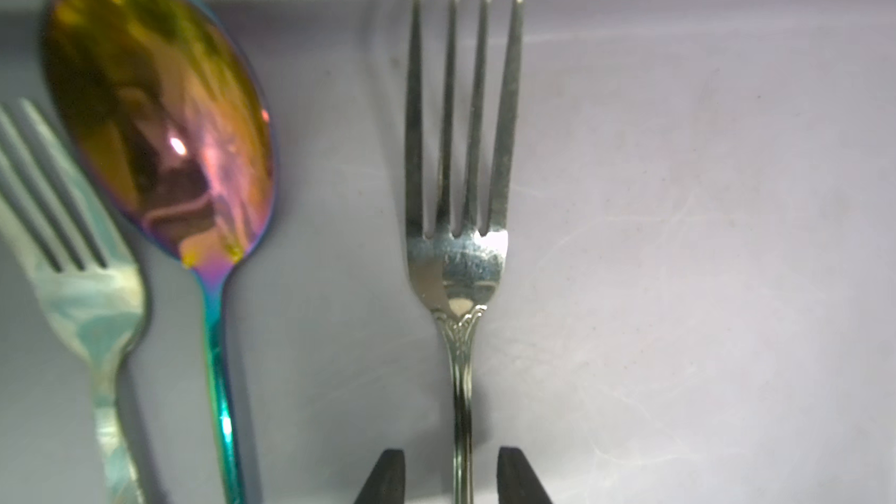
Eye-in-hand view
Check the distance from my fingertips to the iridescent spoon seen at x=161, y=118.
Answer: 9.7 centimetres.
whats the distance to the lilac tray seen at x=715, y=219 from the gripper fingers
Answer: 10.0 centimetres.
